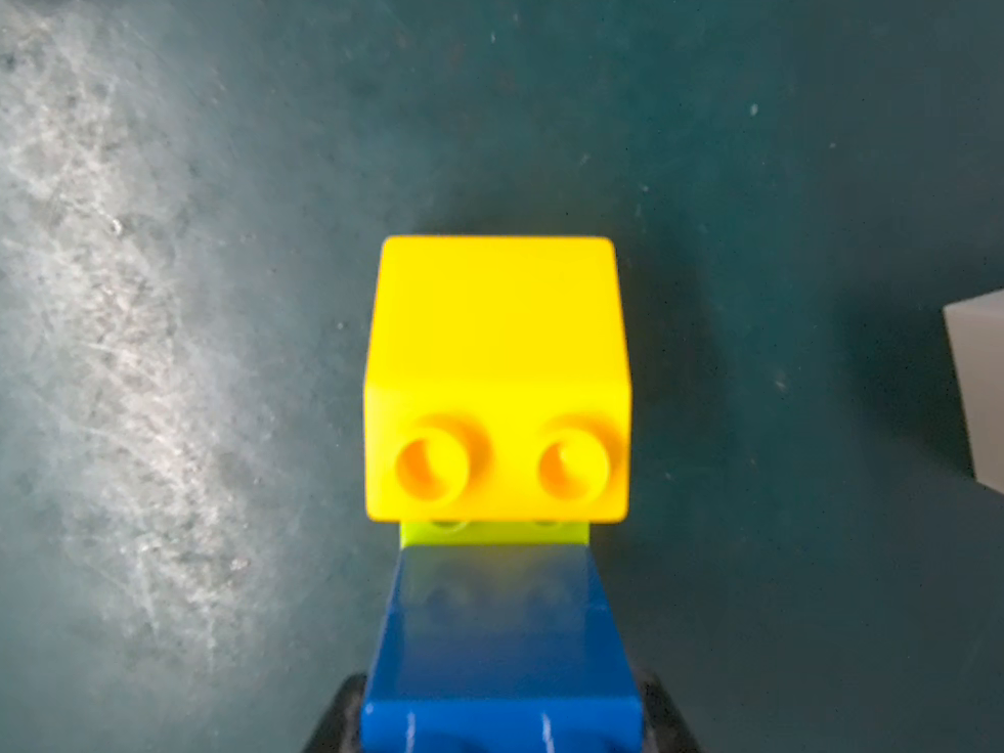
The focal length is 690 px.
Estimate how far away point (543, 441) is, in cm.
9.0
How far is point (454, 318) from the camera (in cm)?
9.8
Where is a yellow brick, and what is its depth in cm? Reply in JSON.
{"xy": [496, 378], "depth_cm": 9.1}
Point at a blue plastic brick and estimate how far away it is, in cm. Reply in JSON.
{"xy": [503, 706], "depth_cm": 7.7}
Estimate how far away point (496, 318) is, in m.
0.098
